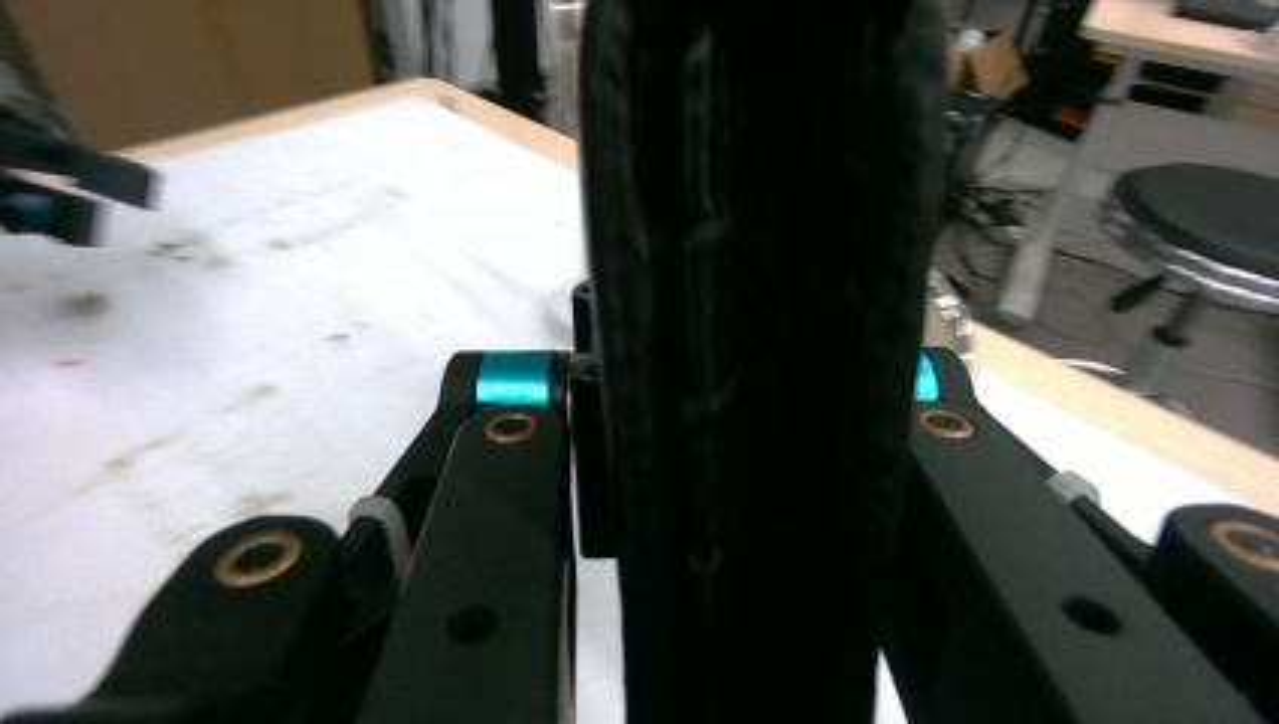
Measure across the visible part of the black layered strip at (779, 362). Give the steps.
Physical size ≈ 2.8 cm
Opposite edges: (601, 362), (915, 362)
Size in the image = 915 - 601 = 314 px
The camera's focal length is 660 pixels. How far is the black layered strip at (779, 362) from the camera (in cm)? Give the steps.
Distance from the camera = focal length * physical size / size in the image = 660 * 2.8 / 314 = 5.9 cm
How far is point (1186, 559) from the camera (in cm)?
6.1
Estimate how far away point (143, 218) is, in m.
0.466
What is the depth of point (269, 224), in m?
0.468
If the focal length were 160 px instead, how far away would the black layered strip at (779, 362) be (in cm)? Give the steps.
Distance from the camera = focal length * physical size / size in the image = 160 * 2.8 / 314 = 1.4 cm
